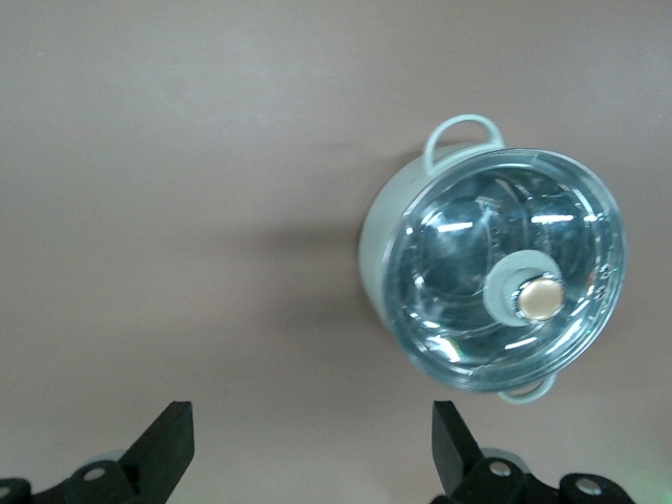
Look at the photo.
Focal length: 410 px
### Quick sanity check: the spot at pixel x=381, y=442 more than 100 cm out from the camera? Format: JSON
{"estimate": false}

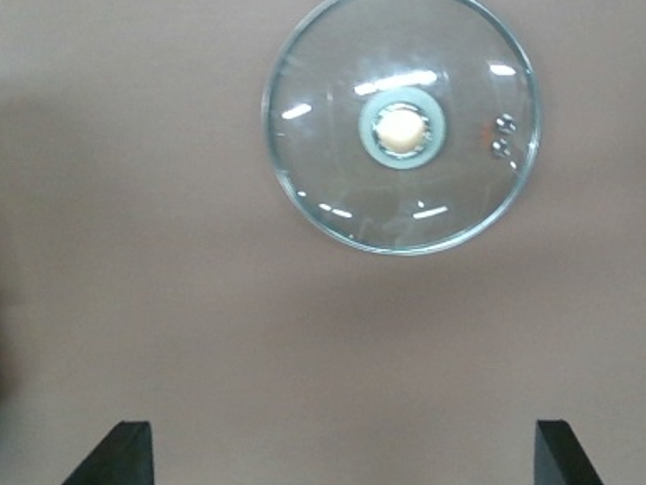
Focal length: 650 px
### Quick sanity check: the spot at pixel x=189, y=423 more than 120 cm out from the camera? Format: JSON
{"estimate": false}

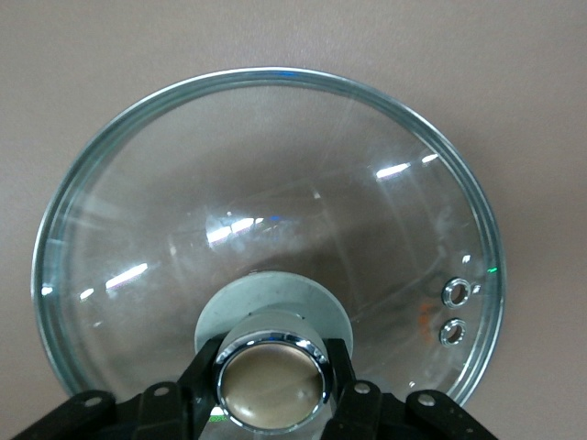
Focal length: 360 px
### Quick sanity check: the spot at pixel x=189, y=404 more than 7 cm out from the camera? Format: JSON
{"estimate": true}

